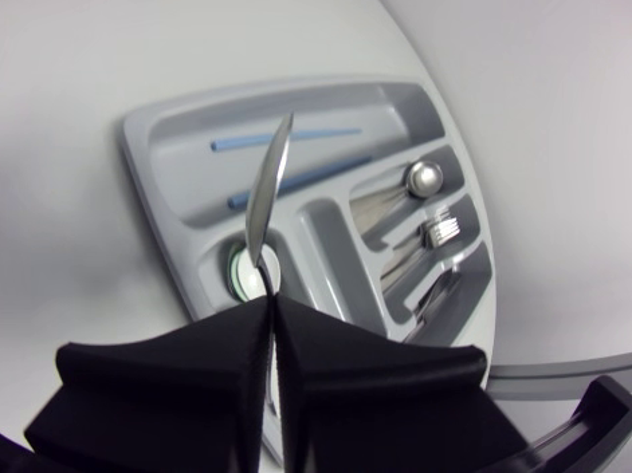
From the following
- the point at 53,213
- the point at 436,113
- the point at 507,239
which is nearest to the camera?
the point at 53,213

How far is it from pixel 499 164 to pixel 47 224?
2.271 ft

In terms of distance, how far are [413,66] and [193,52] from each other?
0.43 meters

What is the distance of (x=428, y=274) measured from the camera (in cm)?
31.6

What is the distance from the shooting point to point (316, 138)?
0.906ft

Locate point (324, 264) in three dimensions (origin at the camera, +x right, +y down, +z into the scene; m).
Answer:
(0.006, 0.022, 0.238)

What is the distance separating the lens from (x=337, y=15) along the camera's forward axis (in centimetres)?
36.8

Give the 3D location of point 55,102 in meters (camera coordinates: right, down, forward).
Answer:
(-0.173, -0.090, 0.134)

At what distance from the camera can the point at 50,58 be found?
0.13 metres

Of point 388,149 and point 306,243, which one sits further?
point 388,149

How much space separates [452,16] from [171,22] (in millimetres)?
533

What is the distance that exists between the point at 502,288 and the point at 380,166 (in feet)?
1.96

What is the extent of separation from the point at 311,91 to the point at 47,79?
0.21 metres

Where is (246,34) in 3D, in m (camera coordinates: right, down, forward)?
(-0.064, -0.202, 0.250)

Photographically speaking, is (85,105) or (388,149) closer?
(85,105)

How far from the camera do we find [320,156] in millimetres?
275

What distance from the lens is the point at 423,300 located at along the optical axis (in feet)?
1.09

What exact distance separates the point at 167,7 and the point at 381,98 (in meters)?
0.26

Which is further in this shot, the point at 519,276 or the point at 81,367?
the point at 519,276

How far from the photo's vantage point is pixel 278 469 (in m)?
0.19

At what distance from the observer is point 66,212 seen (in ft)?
0.45

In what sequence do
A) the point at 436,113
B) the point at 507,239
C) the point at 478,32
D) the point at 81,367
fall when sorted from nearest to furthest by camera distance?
1. the point at 81,367
2. the point at 436,113
3. the point at 478,32
4. the point at 507,239

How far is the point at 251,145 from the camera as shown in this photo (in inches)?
9.01
